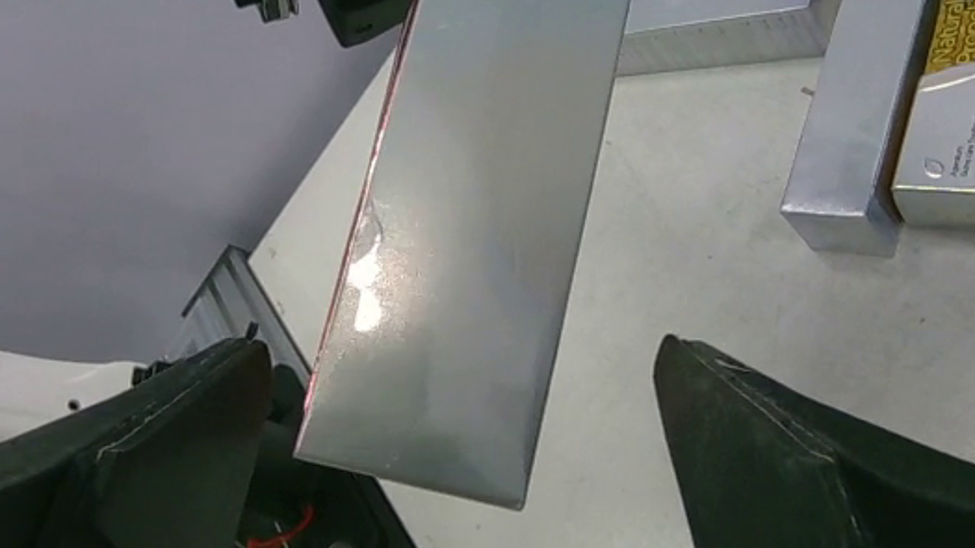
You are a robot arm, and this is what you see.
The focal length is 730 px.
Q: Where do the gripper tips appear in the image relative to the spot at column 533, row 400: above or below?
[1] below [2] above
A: [2]
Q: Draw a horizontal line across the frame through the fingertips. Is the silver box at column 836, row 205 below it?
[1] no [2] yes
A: [1]
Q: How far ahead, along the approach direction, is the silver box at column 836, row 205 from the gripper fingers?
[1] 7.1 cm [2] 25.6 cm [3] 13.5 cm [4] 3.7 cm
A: [3]
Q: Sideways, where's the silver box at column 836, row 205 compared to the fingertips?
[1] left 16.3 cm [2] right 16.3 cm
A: [2]
